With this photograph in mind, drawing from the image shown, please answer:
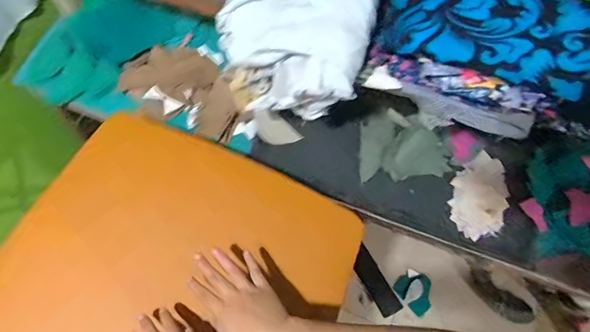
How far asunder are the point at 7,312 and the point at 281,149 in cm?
52.1

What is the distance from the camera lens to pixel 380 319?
4.254 feet

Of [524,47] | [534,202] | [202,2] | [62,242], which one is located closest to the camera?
[524,47]

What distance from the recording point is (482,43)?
464 millimetres

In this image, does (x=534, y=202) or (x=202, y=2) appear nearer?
(x=202, y=2)

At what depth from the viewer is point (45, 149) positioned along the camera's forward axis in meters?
1.08

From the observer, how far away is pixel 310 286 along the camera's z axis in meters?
0.60

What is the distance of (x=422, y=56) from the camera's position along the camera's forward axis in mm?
515

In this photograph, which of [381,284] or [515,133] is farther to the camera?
[381,284]

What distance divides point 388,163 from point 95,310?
0.58 meters

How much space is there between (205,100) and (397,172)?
1.313 ft

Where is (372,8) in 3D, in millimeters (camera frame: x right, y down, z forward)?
(95, -194, 514)

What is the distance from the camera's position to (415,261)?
1339 millimetres

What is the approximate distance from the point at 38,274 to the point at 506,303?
1.26 metres

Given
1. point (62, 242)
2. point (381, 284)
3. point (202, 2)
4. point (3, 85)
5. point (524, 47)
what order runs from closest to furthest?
point (524, 47)
point (202, 2)
point (62, 242)
point (3, 85)
point (381, 284)

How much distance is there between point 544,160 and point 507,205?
12.0 centimetres

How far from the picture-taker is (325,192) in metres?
0.79

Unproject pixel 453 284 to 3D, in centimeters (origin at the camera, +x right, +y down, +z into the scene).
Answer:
(48.7, 36.6, 132.3)

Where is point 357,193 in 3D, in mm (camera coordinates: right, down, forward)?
(116, 50, 786)

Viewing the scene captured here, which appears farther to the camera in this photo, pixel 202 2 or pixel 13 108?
pixel 13 108

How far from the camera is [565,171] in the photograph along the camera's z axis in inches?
31.87

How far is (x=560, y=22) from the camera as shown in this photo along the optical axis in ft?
1.48

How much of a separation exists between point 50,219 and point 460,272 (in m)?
1.15
